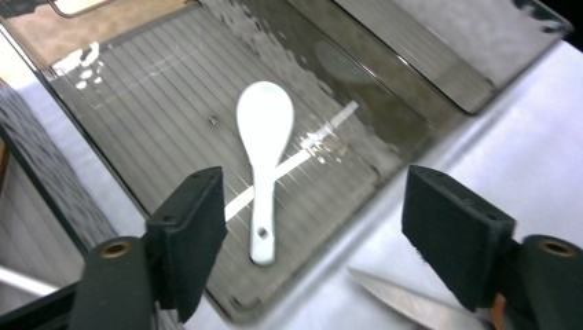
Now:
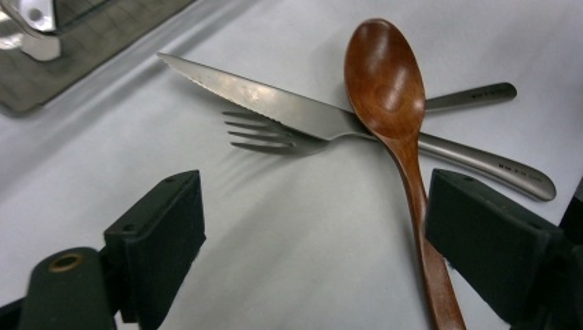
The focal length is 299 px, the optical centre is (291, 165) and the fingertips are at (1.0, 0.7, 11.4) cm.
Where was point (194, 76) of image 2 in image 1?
[373, 288]
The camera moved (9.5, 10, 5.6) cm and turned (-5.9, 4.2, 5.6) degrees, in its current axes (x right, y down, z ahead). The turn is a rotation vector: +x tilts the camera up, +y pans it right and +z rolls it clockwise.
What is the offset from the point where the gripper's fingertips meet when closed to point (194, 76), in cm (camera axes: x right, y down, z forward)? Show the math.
Same point in image 1: (373, 288)
Lens distortion: small
Corrected for the turn = (373, 288) rotated by (5.9, -4.2, -5.6) degrees = (357, 245)
Shift in y = 245 - 76 = 169 px
Pixels from centre = 245 - 165 = 80 px
Depth = (focal length · move down - pixels from centre · move ahead) / shift = (299 · 10 - 80 · 5.6) / 169 = (2990 - 448) / 169 = 2542 / 169 = 15.0 cm
Right of the camera = (x - centre x) · depth / focal length = (194 - 291) · 15.0 / 299 = -4.9 cm
Down from the camera = (y - centre y) · depth / focal length = (76 - 165) · 15.0 / 299 = -4.5 cm
Offset = (right, down, depth) - fingertips = (-4.9, -4.5, 15.0) - (1.0, 0.7, 11.4) = (-5.9, -5.2, 3.6) cm
Between the fingers? no
